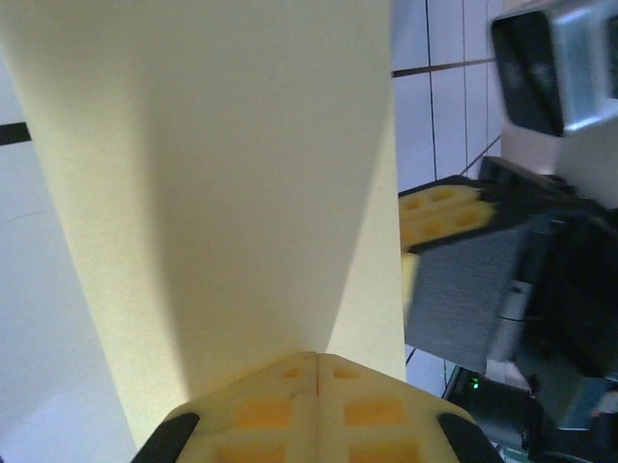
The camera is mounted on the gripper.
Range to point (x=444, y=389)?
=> 38.1 cm
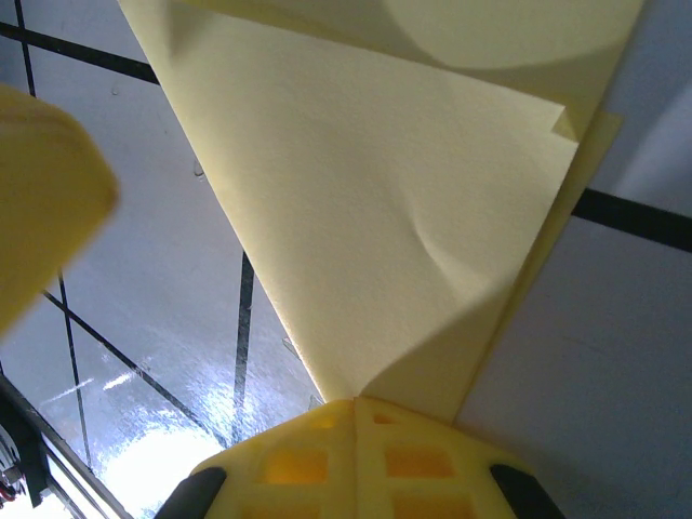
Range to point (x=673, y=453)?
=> 6.0 cm
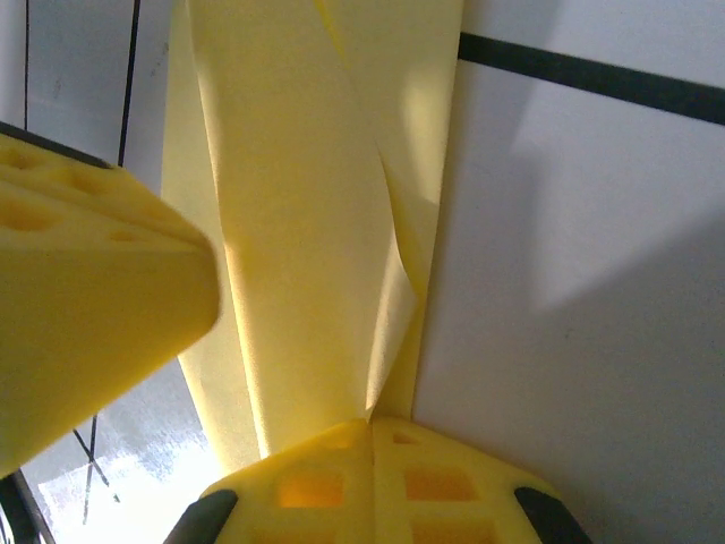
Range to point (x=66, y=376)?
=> 6.2 cm
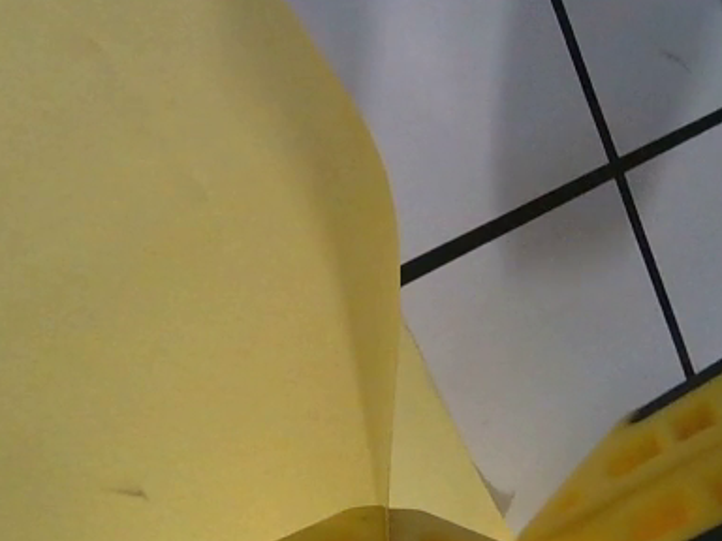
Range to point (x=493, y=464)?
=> 15.2 cm
